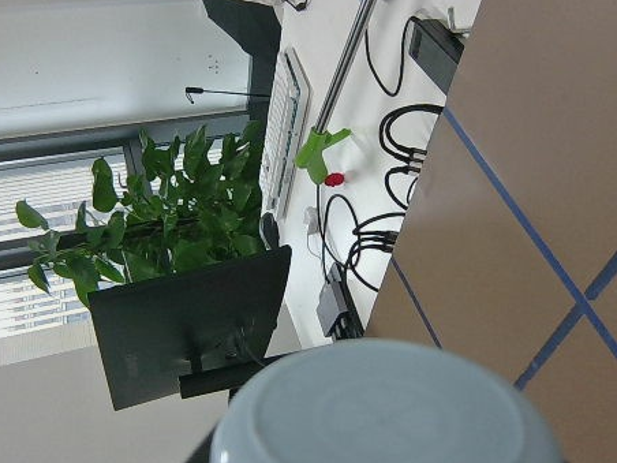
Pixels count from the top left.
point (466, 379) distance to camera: 12.5 cm
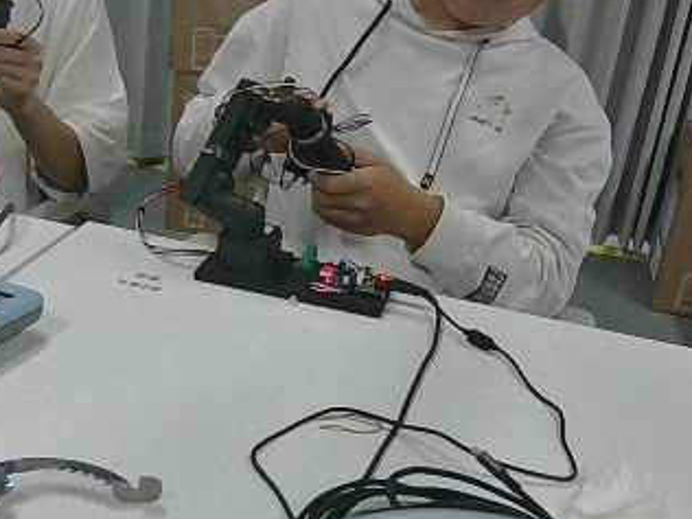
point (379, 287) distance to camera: 105.2 cm
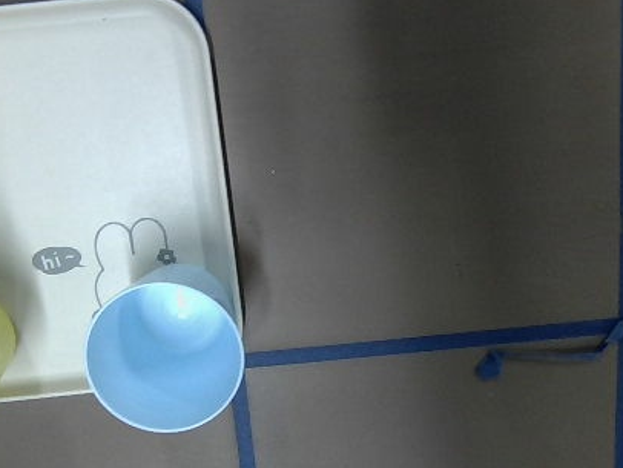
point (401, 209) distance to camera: 36.2 cm
